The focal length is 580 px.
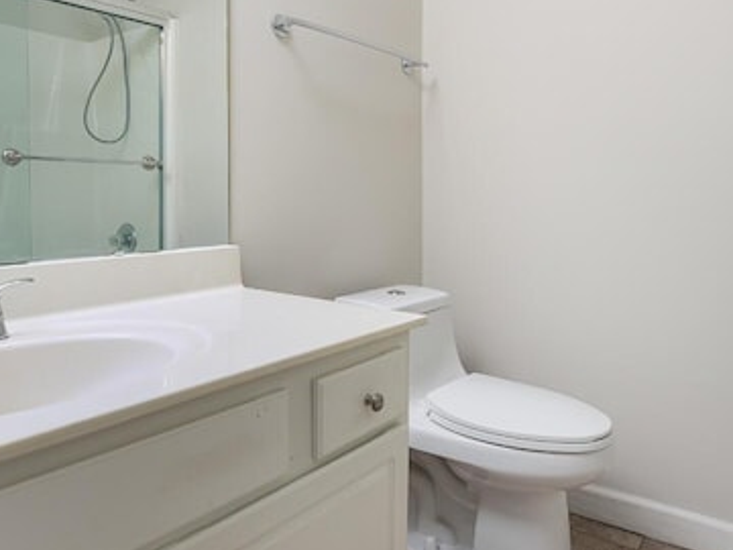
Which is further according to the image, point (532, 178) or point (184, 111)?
point (532, 178)

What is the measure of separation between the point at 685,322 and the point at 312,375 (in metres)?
1.18

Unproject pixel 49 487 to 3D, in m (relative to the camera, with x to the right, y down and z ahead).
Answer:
(-0.31, 0.20, 0.60)

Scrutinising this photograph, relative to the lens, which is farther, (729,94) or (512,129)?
(512,129)

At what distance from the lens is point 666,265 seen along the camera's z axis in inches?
62.3

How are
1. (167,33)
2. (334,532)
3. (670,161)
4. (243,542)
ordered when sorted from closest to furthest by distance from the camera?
(243,542), (334,532), (167,33), (670,161)

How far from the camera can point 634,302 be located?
1645 mm

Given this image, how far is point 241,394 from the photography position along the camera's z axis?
80 centimetres

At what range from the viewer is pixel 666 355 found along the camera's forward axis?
1617 mm

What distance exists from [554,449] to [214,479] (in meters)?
0.81

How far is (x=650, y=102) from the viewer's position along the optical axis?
1.54 m

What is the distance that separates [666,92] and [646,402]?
2.88 ft

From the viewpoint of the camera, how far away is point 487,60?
1813 millimetres

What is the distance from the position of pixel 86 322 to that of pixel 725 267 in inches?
59.8

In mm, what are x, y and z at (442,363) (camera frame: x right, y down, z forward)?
(229, 252, 1724)

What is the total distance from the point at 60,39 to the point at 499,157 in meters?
1.26

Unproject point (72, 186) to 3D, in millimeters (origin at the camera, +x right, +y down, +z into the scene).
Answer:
(-577, -180, 1155)

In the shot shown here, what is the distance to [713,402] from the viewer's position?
5.14 feet

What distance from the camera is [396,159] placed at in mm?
1873

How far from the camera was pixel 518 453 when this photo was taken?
1.32m

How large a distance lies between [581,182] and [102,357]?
134 cm

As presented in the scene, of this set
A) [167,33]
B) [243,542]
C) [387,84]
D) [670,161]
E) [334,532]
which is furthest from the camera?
[387,84]

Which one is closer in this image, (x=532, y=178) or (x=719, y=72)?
(x=719, y=72)
